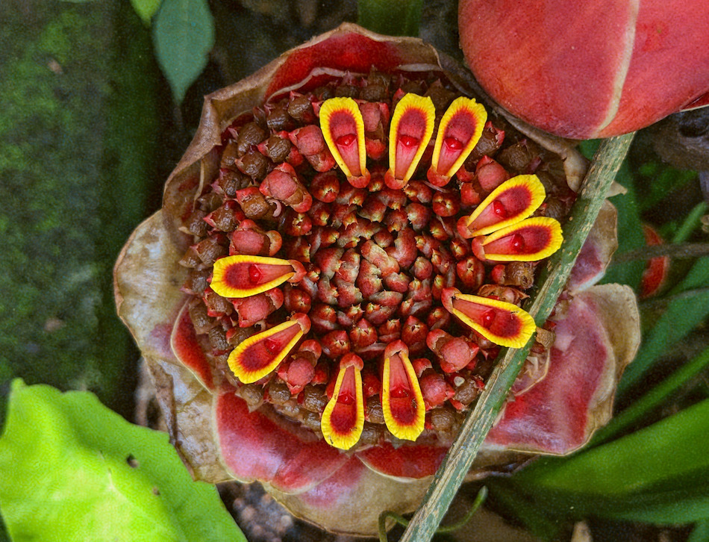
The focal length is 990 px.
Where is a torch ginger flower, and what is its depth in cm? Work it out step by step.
Pixel: (361, 282)
Edges: (122, 252), (633, 319)
Span in the image = √((633 - 122)² + (319 - 252)²) = 515 px
True span ≈ 11.0 cm
Distance = focal length × true span / span in the image = 990 × 11.0 / 515 = 21.1 cm
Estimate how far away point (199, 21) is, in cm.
21.6
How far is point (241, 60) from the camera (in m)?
0.255
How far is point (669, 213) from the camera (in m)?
0.267
